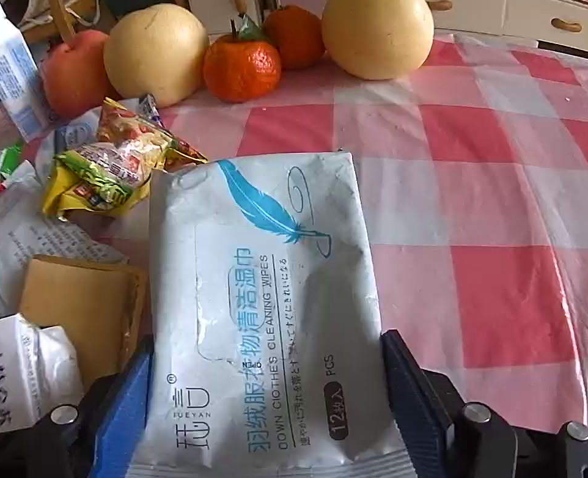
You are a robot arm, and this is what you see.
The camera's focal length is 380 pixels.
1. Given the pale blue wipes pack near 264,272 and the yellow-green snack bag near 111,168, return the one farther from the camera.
yellow-green snack bag
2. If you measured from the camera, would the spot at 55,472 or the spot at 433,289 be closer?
spot at 55,472
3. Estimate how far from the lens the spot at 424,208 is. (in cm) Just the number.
17.1
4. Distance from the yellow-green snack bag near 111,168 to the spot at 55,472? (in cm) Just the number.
14.3
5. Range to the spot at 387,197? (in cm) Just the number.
17.8
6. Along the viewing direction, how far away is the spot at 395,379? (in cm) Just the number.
10.1
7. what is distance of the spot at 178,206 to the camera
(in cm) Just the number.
12.9
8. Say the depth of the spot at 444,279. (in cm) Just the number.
14.7
